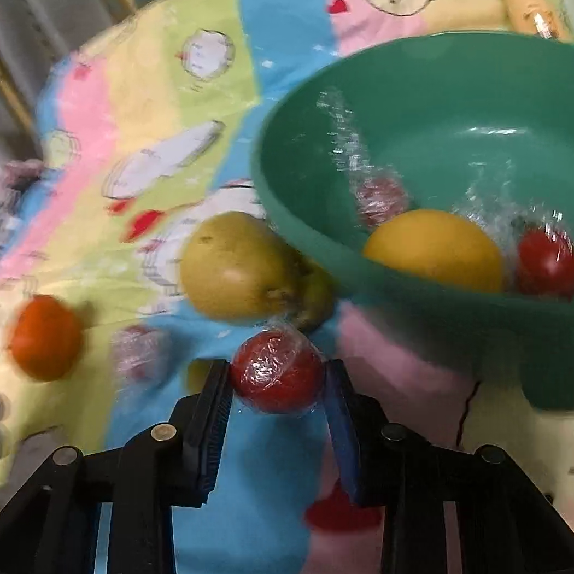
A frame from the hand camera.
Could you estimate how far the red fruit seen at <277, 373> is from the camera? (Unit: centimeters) 11.0 centimeters
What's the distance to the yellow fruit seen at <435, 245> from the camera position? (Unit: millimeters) 99 millimeters
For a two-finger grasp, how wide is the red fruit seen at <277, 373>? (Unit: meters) 0.032 meters
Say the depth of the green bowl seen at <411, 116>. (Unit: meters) 0.187 meters
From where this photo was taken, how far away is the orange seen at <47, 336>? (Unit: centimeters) 18.6 centimeters
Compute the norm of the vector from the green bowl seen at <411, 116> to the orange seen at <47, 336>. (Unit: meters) 0.279 meters
